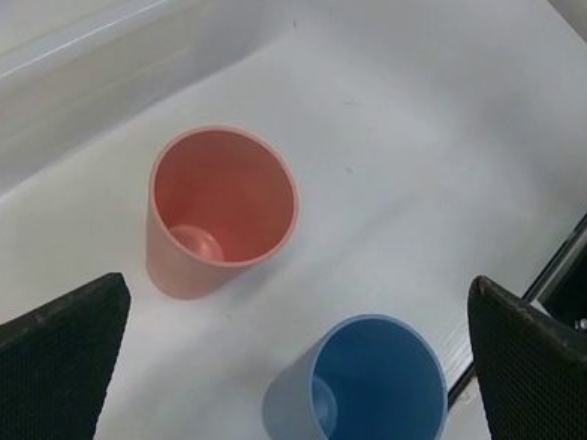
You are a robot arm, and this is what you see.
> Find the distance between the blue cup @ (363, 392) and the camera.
40.9 cm.
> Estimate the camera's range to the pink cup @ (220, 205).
42.4 cm.
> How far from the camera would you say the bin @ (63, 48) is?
33.4 cm.
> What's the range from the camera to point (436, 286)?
51.3 cm.
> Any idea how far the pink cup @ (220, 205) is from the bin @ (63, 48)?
14.7 cm.
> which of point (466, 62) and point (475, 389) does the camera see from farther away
Point (466, 62).
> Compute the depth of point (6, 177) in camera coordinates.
42.4 cm.
